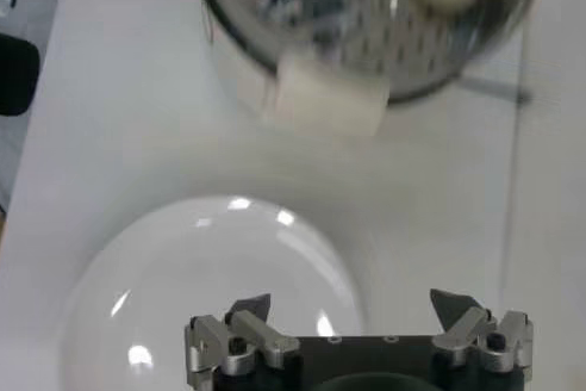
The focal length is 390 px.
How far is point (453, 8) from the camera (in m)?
0.37
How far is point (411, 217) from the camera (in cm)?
50.4
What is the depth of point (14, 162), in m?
0.81
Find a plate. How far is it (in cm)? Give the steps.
Location: (167, 293)
Edges: (65, 370), (324, 238)
Span in pixels = sqrt((324 - 65)**2 + (370 - 238)**2) = 291 px
Real span ~ 29.3 cm
Distance from the camera = focal length * real span / span in pixels = 390 * 29.3 / 291 = 39.3 cm
